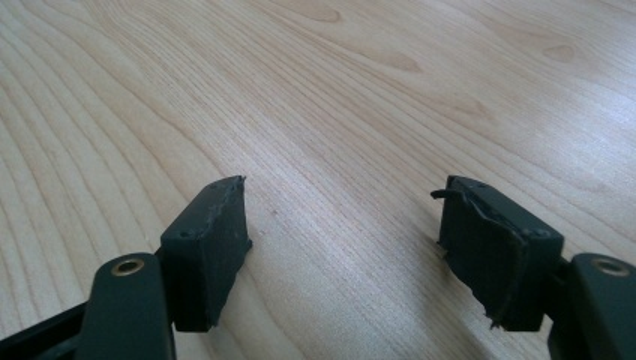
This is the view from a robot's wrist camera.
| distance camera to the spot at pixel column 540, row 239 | 0.062 meters |
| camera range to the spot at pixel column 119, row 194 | 0.115 meters |
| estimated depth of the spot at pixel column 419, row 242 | 0.106 meters |
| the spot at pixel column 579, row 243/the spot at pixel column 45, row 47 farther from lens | The spot at pixel column 45, row 47 |
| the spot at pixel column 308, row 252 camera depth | 0.105 meters |
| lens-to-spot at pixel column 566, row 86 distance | 0.142 meters |
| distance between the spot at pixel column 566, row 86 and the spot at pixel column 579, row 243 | 0.076 meters |
